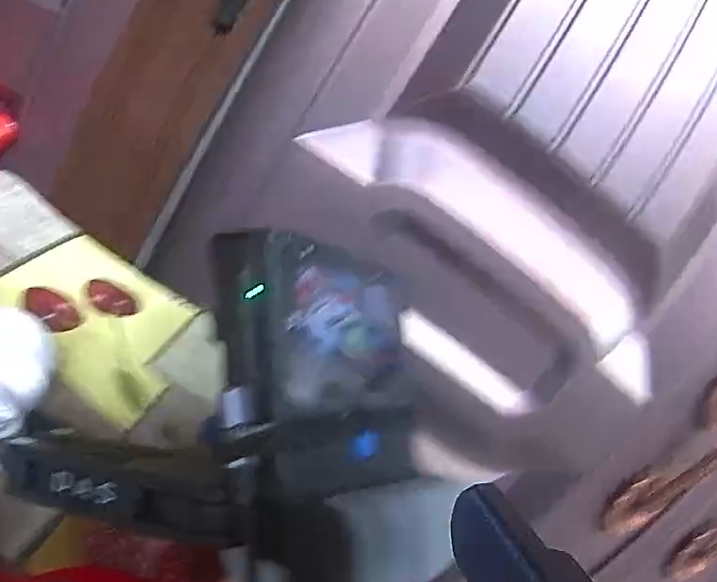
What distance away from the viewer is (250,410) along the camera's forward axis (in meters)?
0.156

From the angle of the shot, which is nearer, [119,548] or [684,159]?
[119,548]

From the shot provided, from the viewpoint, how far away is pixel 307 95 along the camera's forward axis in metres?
0.583

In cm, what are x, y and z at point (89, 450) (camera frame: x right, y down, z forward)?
(-8.5, 5.2, 16.7)

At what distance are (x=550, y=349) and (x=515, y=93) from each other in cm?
26.6

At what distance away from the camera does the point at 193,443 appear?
285mm

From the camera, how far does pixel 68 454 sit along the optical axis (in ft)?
0.517

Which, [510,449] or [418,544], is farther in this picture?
[510,449]

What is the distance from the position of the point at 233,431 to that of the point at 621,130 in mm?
554

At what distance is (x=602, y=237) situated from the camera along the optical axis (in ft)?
1.910

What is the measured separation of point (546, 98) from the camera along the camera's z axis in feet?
1.834

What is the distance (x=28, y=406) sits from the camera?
0.689 feet

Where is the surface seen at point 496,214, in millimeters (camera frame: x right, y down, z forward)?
(145, -78, 588)

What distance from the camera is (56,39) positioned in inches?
22.85

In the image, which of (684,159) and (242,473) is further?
(684,159)

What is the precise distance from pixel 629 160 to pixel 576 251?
117 millimetres

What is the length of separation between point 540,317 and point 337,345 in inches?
18.09

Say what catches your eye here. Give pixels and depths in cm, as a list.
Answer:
- door [643,46]: 52.8 cm
